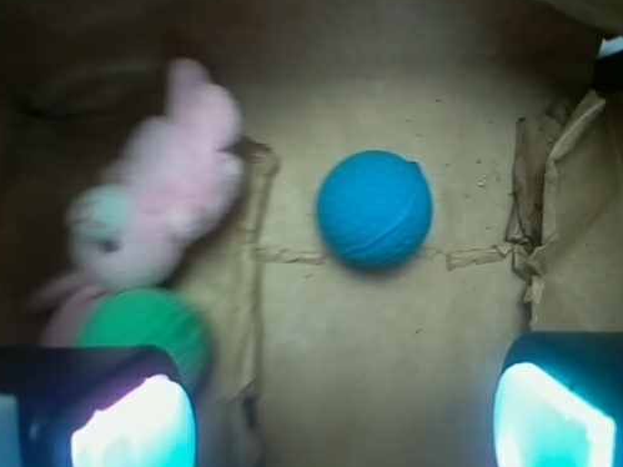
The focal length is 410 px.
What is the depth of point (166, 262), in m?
0.134
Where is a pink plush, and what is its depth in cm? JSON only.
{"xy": [159, 199], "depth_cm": 13.2}
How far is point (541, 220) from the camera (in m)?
0.148
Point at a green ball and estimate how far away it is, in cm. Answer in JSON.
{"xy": [146, 327], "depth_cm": 12.3}
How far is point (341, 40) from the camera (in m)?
0.166
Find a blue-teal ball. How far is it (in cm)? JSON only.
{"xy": [375, 207], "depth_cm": 12.9}
